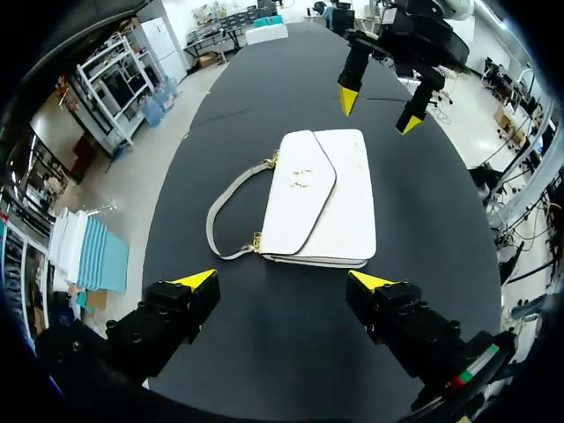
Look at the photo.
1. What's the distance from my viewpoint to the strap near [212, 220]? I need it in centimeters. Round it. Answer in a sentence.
Looking through the camera, the strap near [212, 220] is about 31 cm away.
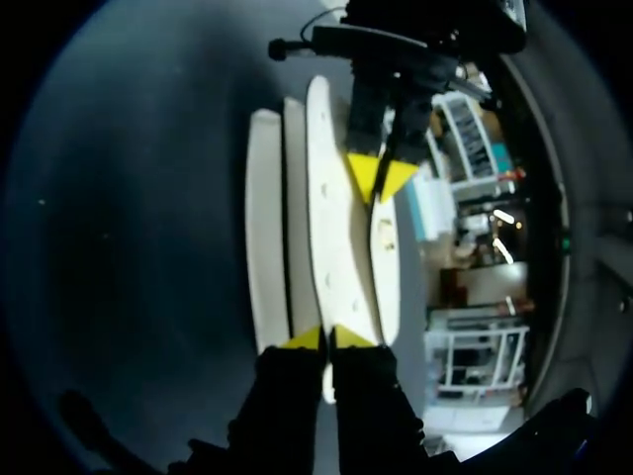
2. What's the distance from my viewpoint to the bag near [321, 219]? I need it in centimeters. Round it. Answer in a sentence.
Looking through the camera, the bag near [321, 219] is about 11 cm away.
